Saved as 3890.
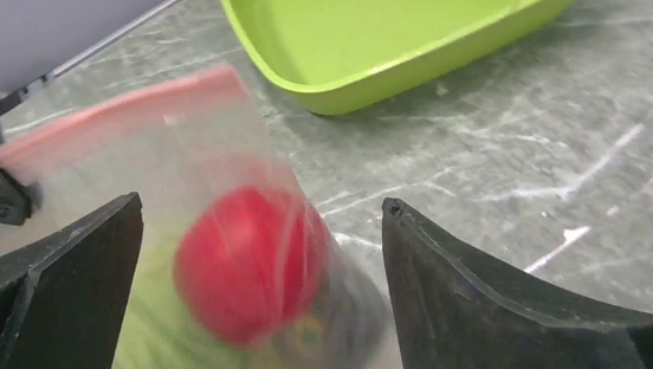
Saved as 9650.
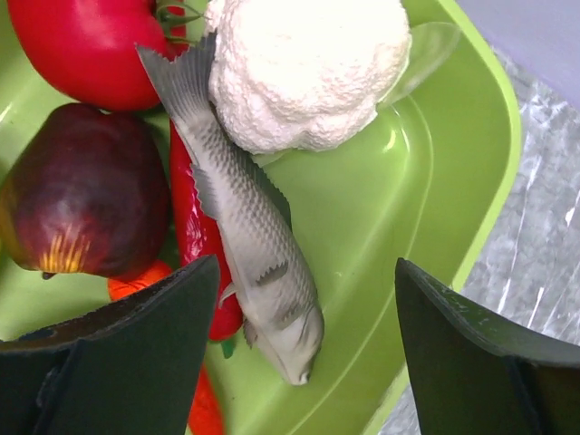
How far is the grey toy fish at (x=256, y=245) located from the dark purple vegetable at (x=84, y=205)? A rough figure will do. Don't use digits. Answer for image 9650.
three inches
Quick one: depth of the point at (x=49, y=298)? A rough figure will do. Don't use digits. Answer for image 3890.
four inches
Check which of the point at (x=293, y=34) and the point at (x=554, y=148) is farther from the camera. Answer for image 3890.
the point at (x=293, y=34)
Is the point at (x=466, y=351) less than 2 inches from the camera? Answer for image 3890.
no
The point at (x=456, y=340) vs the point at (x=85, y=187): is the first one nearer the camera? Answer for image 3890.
yes
